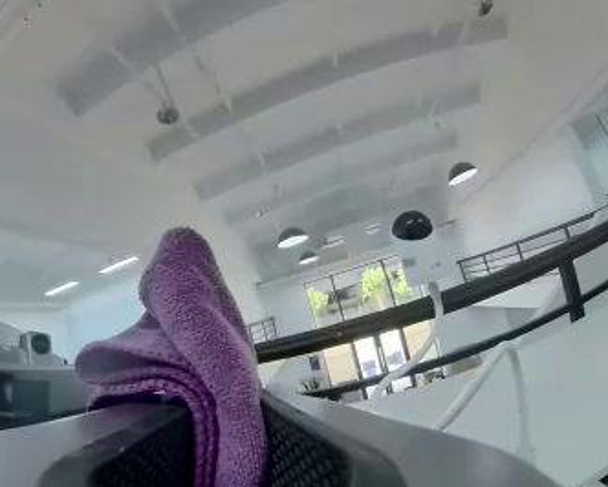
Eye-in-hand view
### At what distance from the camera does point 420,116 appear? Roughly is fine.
Roughly 507 cm from the viewpoint.

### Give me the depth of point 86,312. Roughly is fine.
Roughly 564 cm from the viewpoint.

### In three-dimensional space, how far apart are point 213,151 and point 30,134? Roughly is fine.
The distance is about 280 cm.

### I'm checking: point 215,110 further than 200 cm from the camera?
Yes

